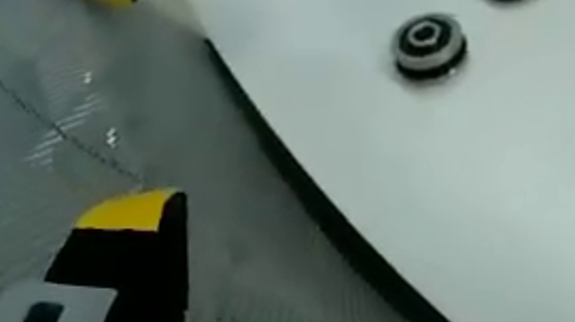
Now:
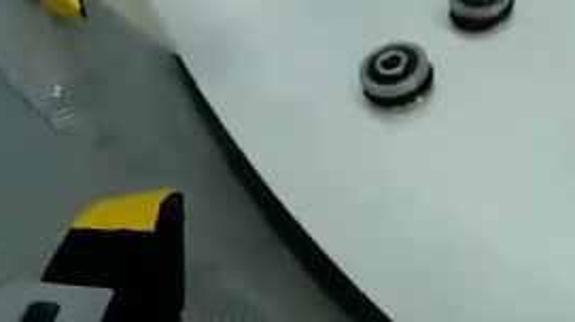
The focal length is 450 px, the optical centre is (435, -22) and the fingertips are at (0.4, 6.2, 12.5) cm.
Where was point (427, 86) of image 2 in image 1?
[460, 58]
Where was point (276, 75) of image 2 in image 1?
[307, 51]
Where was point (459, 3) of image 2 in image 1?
out of view
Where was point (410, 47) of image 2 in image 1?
[443, 18]
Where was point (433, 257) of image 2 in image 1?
[467, 234]
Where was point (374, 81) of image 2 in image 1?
[406, 53]
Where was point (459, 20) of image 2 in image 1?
out of view
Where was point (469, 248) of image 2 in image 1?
[503, 224]
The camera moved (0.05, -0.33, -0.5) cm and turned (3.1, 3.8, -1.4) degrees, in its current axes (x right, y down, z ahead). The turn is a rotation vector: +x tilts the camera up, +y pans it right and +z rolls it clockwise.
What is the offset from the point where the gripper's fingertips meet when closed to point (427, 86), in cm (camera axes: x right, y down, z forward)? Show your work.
In image 1: (460, 58)
Lens distortion: small
With the camera's turn undone = (460, 58) rotated by (-3.1, -3.8, 1.4) degrees = (428, 83)
Parallax in y = 83 − 86 = -3 px, too small to triangulate
Estimated depth ≈ 25.1 cm
Right of the camera ≈ -0.5 cm
Down from the camera ≈ 6.2 cm
From the fingertips = (right, down, depth) − fingertips = (-0.5, 6.2, 25.1) − (0.4, 6.2, 12.5) = (-0.9, 0.0, 12.6) cm
Between the fingers? no
